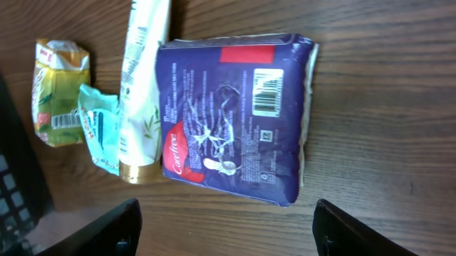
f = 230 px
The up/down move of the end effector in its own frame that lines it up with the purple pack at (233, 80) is 3.3 cm up.
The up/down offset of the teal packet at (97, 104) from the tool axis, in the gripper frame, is 2.1 cm down.
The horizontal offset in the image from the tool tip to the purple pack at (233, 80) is 0.5 cm right.
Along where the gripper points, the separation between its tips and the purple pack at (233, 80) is 9.0 cm.
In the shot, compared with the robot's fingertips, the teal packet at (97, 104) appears higher.
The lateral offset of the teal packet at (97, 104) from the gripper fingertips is 16.1 cm left.
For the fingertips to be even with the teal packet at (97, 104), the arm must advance 19.8 cm.
